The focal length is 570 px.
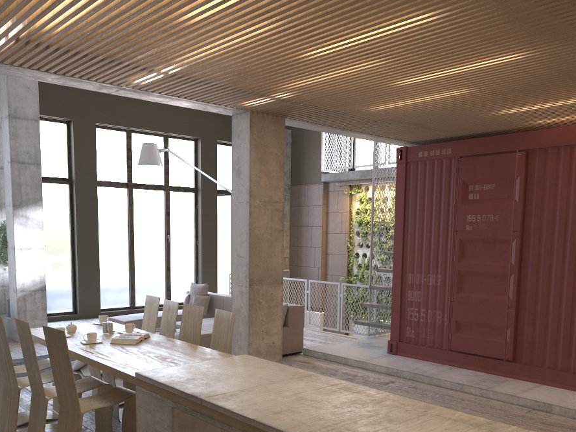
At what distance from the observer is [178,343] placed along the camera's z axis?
521 cm

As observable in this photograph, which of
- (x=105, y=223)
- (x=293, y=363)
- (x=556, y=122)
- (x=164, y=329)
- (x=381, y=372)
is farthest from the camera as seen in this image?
(x=105, y=223)

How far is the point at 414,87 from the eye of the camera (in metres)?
5.47

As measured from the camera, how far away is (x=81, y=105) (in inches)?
493

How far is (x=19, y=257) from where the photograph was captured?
9.59 meters

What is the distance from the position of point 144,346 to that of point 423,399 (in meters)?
3.36

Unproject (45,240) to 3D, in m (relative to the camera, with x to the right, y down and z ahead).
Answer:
(-5.16, 0.52, 12.04)

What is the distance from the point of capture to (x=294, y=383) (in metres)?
3.70

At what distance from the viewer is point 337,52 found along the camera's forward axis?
4465 mm

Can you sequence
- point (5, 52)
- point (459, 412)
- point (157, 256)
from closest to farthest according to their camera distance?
point (459, 412)
point (5, 52)
point (157, 256)

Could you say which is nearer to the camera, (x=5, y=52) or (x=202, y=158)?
(x=5, y=52)

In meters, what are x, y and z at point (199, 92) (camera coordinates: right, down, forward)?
(-0.86, -1.17, 5.70)

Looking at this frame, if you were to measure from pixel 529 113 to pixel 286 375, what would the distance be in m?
4.34

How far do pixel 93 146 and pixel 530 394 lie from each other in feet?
33.0

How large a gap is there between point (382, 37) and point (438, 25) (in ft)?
1.26

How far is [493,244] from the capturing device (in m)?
7.47

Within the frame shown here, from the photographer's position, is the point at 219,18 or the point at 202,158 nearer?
the point at 219,18

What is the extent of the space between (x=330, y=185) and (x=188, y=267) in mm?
4105

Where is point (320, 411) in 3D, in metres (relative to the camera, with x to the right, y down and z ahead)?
(0.18, 1.10, 3.09)

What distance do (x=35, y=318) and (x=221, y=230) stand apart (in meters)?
6.21

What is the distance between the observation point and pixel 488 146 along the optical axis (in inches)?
299

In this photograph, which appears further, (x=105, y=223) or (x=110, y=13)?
(x=105, y=223)

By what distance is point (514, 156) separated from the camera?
7.32m
